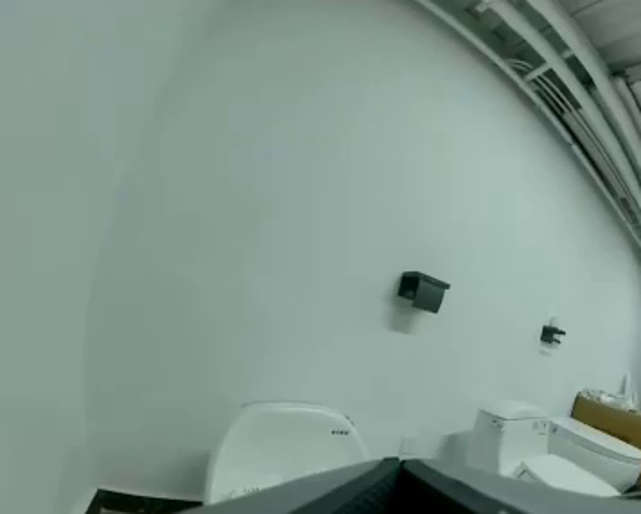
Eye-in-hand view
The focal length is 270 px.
Give me the depth of the toilet at (284, 446). Reply in plain English. Don't guess: give "none" if it isn't shown.
The toilet at (284, 446) lies at roughly 583 millimetres from the camera.
Does the surface at (627, 186) appear closer to the camera than the surface at (605, 130) in this picture? (yes/no)
no
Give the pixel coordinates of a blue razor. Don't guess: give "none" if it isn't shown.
none
